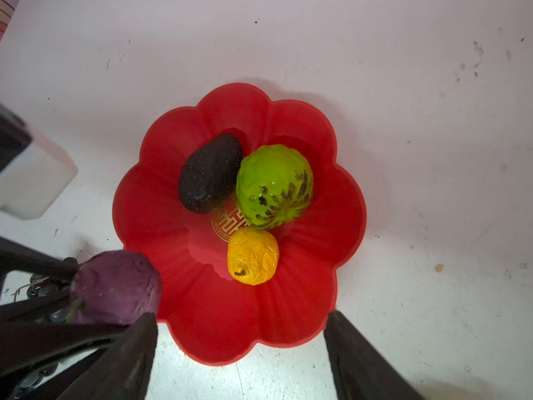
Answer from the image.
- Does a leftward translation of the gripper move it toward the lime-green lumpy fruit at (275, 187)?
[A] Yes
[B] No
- B
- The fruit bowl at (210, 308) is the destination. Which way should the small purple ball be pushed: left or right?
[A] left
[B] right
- B
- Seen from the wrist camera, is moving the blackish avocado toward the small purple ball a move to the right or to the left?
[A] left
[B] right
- A
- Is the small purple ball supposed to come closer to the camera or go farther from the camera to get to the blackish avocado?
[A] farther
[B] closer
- A
